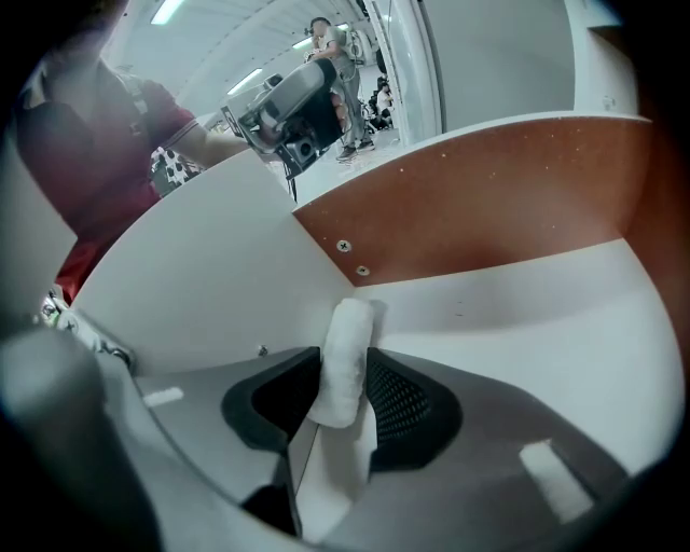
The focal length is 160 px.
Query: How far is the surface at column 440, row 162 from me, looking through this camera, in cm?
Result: The depth is 6.6 centimeters.
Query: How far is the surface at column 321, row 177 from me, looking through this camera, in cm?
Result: The depth is 138.5 centimeters.
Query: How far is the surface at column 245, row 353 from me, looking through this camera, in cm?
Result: The depth is 7.1 centimeters.
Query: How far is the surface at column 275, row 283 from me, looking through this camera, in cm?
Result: The depth is 9.5 centimeters.
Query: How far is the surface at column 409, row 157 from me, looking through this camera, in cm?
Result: The depth is 7.0 centimeters.
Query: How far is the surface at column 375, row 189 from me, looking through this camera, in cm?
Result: The depth is 8.8 centimeters.
